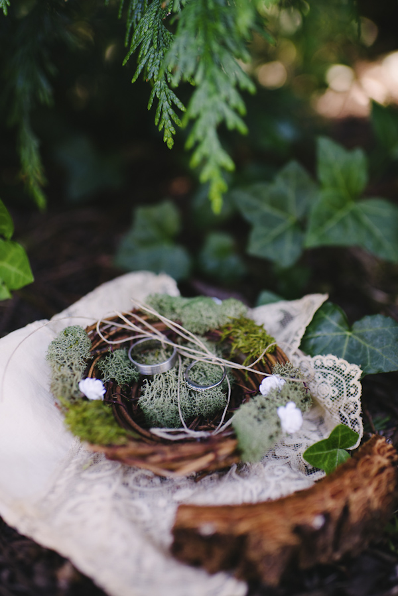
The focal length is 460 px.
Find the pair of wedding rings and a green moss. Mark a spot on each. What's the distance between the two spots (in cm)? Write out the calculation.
Pair of wedding rings: at (168, 364), depth: about 20.4 cm
Green moss: at (197, 311), depth: about 22.0 cm
Difference in the image plane: about 2.6 cm
Depth difference = 22.0 - 20.4 = 1.6 cm
Distance = sqrt(difference in the image plane^2 + depth difference^2) = sqrt(2.6^2 + 1.6^2) = 3.1 cm
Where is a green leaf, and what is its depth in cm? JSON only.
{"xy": [278, 213], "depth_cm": 29.6}
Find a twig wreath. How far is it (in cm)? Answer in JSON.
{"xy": [176, 386], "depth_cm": 19.8}
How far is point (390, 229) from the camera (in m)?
0.273
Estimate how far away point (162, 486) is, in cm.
17.8
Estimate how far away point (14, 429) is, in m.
0.182
